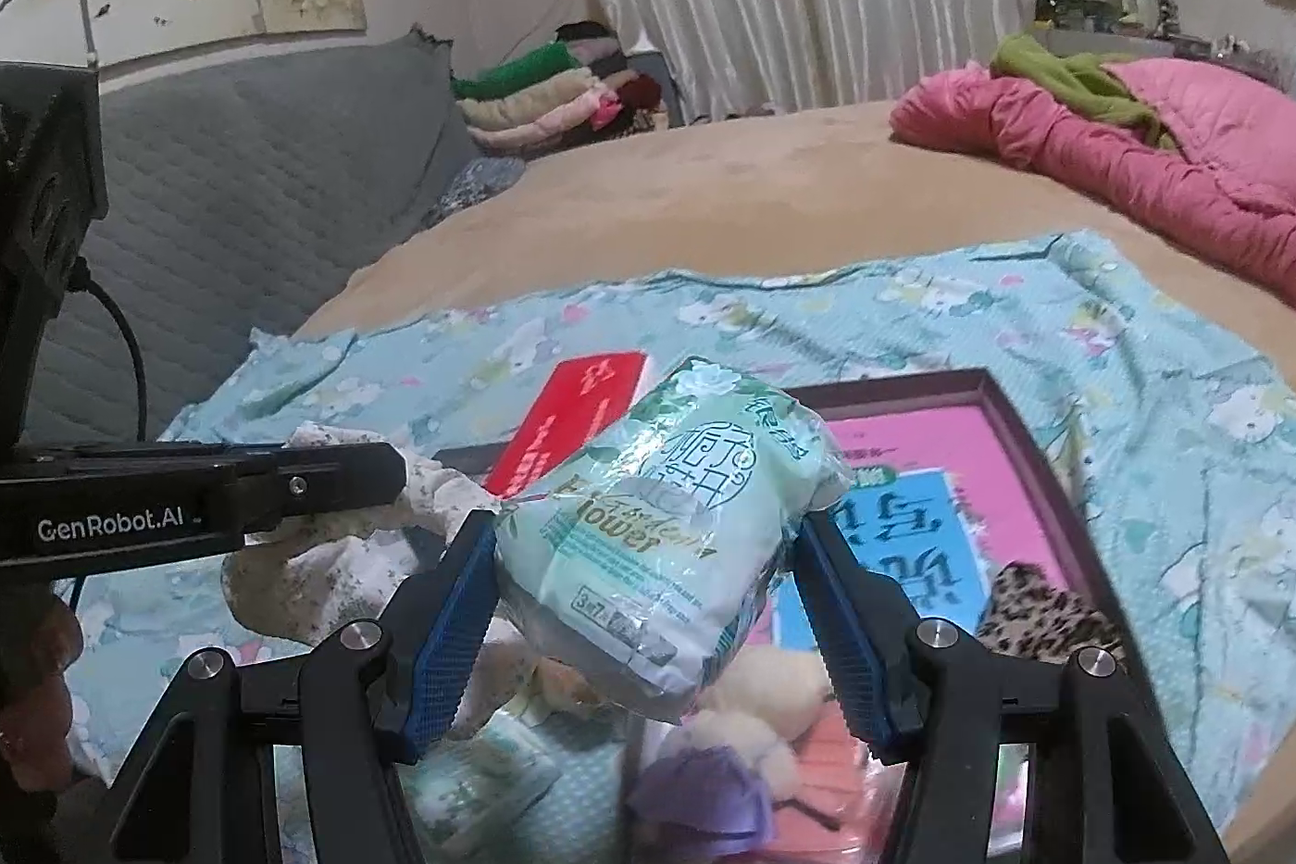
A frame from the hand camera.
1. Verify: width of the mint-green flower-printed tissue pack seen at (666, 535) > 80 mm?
No.
